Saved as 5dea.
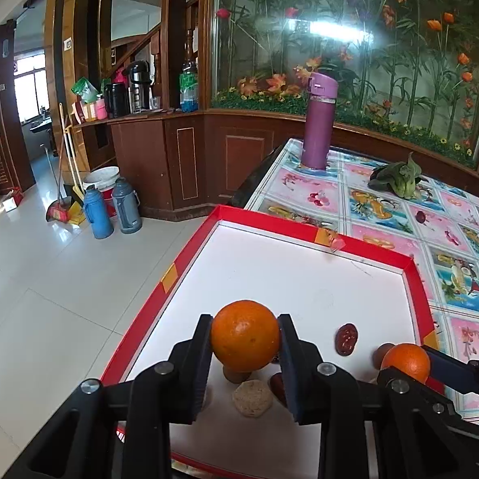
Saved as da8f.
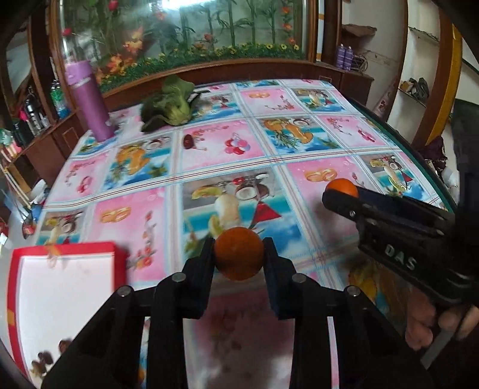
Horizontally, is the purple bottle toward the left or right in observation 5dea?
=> Right.
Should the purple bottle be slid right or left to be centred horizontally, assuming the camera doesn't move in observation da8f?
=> Right.
